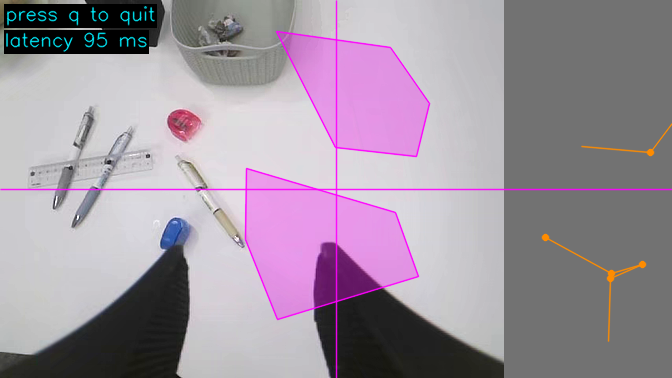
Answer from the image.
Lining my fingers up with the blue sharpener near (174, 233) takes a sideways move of 0.08 metres left.
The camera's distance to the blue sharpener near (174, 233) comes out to 0.44 metres.
